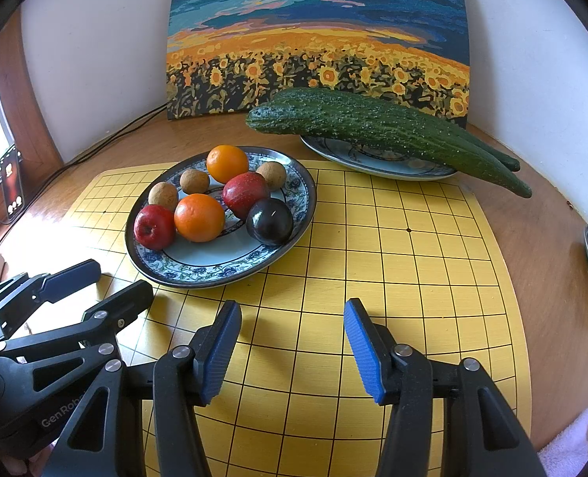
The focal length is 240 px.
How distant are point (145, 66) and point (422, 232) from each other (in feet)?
1.804

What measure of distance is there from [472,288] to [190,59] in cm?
46.7

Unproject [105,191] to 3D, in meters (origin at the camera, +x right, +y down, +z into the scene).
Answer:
(-0.227, -0.058, 0.221)

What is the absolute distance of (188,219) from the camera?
13.8 centimetres

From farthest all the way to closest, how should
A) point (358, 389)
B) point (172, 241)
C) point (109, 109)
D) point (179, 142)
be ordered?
point (109, 109), point (179, 142), point (172, 241), point (358, 389)

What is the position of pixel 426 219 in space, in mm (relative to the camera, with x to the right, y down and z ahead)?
(104, -15, 169)

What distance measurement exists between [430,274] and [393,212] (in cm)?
5.8

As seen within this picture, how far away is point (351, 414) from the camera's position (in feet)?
0.296

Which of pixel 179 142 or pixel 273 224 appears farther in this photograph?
pixel 179 142

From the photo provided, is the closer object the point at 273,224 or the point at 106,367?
the point at 106,367

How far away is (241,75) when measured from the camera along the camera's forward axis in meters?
0.299

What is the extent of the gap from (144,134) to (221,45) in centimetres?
19.8

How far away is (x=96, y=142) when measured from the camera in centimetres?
36.0

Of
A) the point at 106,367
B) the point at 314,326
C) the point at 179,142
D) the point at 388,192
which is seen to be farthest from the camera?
the point at 179,142

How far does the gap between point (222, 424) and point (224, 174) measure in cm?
16.7

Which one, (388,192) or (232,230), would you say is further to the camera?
(388,192)

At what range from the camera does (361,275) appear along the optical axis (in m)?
0.141

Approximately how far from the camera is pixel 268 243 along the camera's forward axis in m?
0.138

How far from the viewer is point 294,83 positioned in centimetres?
29.6

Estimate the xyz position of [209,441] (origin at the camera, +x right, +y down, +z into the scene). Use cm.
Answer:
(-4.1, 9.9, 8.1)

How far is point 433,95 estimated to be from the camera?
26.2 cm

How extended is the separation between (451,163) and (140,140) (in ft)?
1.397

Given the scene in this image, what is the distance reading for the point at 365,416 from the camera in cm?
8.9
